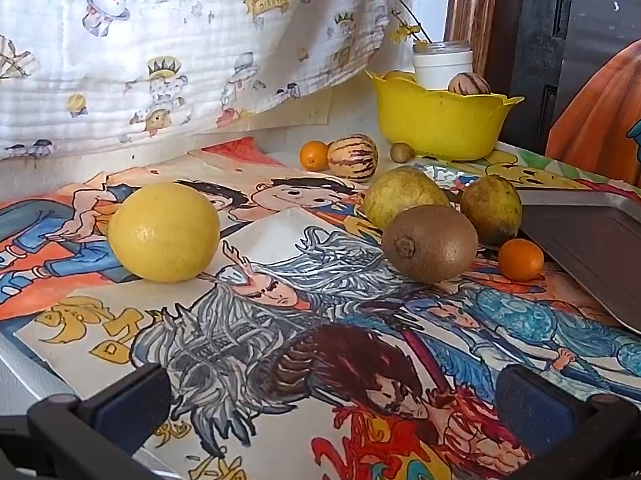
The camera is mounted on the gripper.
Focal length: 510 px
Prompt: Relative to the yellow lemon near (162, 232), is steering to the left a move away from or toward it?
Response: Toward

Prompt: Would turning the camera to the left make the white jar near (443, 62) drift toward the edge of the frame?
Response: Yes

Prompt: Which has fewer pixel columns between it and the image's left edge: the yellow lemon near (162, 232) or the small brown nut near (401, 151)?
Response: The yellow lemon

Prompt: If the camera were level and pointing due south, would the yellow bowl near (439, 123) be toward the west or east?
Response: West

